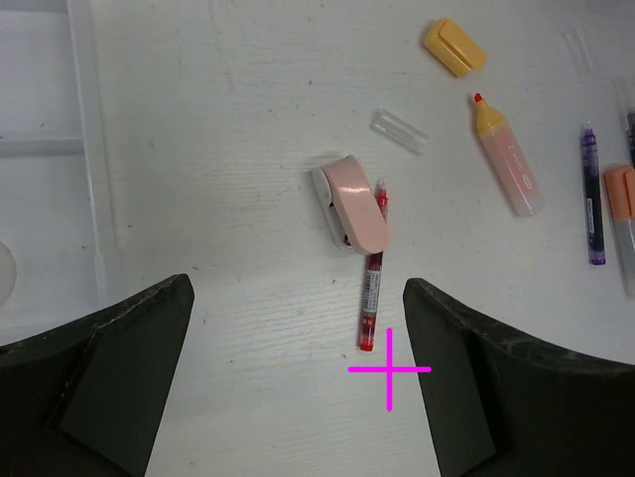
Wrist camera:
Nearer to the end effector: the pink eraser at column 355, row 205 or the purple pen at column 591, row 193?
pink eraser
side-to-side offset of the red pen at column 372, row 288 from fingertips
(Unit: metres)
right 0.049
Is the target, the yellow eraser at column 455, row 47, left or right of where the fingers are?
right
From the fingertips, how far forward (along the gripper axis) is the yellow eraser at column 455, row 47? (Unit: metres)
0.200
